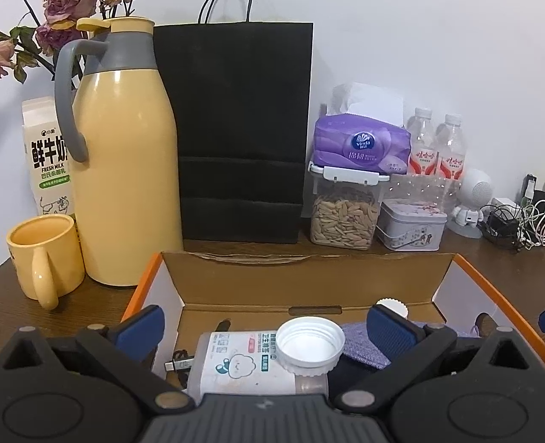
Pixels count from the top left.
greater camera distance (the surface at (175, 380), the surface at (201, 250)): the surface at (201, 250)
greater camera distance (the surface at (196, 16), the surface at (52, 181)): the surface at (196, 16)
greater camera distance (the surface at (315, 273), the surface at (176, 117)): the surface at (176, 117)
the surface at (279, 203) camera depth: 46.4 centimeters
Euclidean distance the surface at (52, 181) to the surface at (176, 117): 20.9 centimeters
